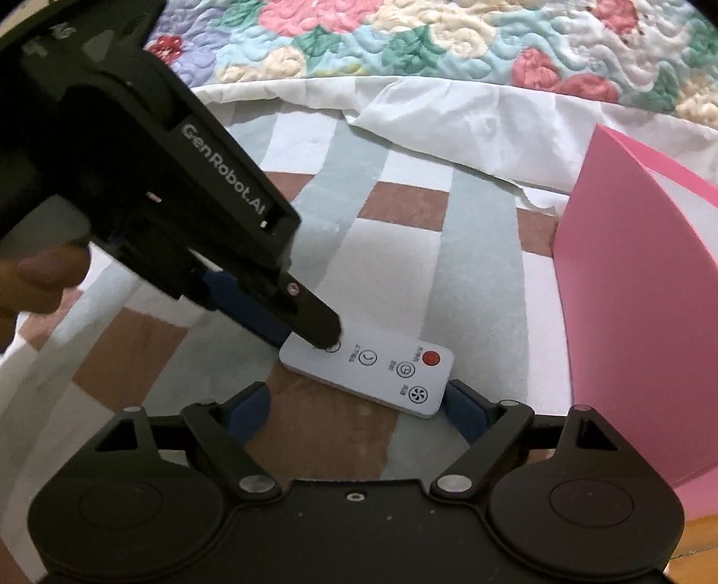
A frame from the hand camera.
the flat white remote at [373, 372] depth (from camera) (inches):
6
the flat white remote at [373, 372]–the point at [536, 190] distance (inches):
9
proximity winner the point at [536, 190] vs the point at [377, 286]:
point at [377, 286]
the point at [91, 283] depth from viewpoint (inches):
9
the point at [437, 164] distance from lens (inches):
12
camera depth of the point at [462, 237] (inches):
10
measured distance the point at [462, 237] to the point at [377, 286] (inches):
3
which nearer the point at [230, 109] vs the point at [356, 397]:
point at [356, 397]
